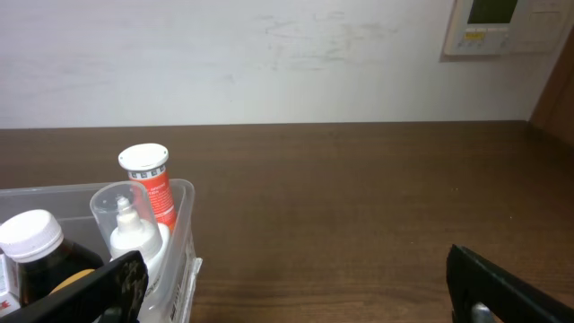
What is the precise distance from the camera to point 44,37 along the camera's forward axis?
52.2 centimetres

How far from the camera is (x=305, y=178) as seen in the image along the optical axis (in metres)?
0.45

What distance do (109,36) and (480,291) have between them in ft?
2.10

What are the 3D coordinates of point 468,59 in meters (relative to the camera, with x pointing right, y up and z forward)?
(0.364, 0.199, 0.570)

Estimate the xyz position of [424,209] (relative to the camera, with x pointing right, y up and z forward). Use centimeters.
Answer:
(18.4, -6.4, 38.1)

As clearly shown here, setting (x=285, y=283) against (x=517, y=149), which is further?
(x=517, y=149)

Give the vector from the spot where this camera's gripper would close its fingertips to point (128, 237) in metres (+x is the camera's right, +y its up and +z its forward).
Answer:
(-0.092, -0.011, 0.077)

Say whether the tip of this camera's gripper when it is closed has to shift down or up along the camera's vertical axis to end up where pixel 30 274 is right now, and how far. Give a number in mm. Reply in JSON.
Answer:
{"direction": "down", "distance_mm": 41}

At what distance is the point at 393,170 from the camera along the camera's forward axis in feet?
1.52

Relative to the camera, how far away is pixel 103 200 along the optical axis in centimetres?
16.7

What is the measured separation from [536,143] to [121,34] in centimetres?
80.1

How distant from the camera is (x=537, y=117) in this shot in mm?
616

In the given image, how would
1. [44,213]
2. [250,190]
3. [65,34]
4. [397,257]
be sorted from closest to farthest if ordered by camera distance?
1. [44,213]
2. [397,257]
3. [250,190]
4. [65,34]

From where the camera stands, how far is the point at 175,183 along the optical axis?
0.25 metres

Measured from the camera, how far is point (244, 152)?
0.52m

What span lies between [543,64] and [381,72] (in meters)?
0.33

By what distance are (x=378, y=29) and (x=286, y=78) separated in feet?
0.64

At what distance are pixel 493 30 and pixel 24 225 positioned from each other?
0.72 meters

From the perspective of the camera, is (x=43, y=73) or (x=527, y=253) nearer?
(x=527, y=253)

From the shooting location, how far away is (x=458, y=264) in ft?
0.27

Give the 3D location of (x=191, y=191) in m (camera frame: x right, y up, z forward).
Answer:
(-0.081, -0.027, 0.254)

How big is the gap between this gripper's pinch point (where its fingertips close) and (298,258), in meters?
0.23

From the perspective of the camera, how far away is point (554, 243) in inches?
12.97

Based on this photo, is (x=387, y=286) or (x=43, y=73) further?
(x=43, y=73)

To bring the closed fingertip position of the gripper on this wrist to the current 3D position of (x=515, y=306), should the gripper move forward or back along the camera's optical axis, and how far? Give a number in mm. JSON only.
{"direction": "back", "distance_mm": 33}

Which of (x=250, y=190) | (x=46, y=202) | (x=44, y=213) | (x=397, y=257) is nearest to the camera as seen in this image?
(x=44, y=213)

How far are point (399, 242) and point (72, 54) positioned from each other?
0.64m
